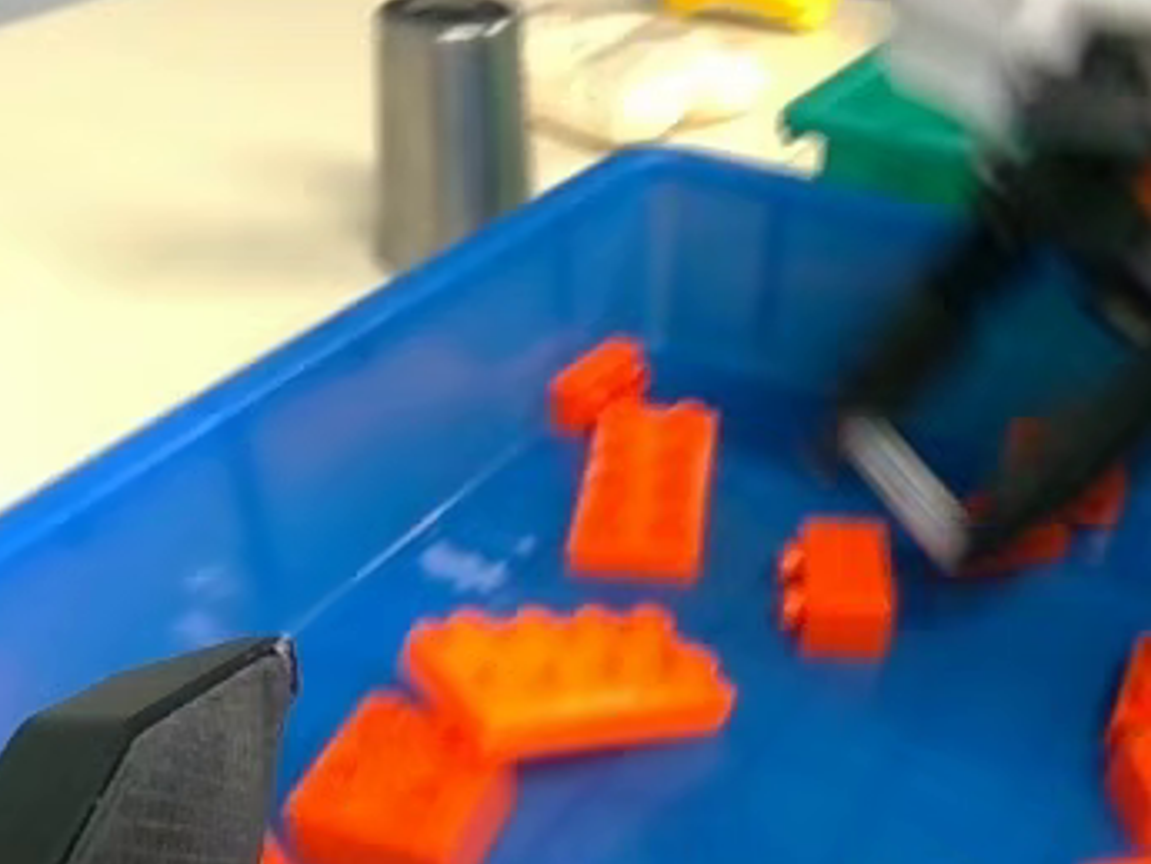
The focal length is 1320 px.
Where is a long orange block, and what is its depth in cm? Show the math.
Pixel: (538, 678)
Edge pixels: (422, 688), (722, 674)
Apparent span = √((722 − 422)² + (688 − 674)²) = 300 px
Physical span ≈ 5.8 cm
Distance from the camera = focal length × physical span / apparent span = 1320 × 5.8 / 300 = 25.5 cm
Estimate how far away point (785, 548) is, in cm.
30.0
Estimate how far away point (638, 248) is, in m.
0.377
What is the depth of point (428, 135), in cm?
41.2
